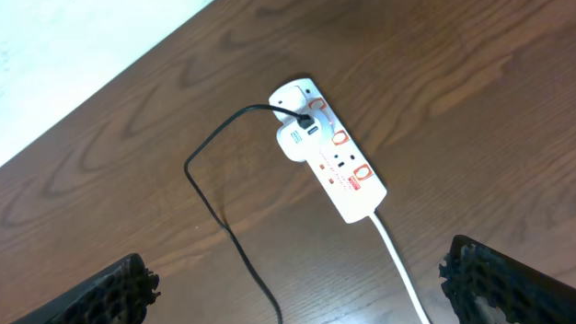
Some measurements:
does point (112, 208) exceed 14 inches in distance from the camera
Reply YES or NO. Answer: YES
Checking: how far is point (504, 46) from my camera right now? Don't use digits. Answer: Fifteen inches
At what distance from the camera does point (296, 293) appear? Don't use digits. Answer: Sixteen inches
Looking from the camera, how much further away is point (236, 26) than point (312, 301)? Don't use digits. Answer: Three inches
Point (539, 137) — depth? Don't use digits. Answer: Fourteen inches
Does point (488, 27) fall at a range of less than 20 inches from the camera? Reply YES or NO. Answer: YES
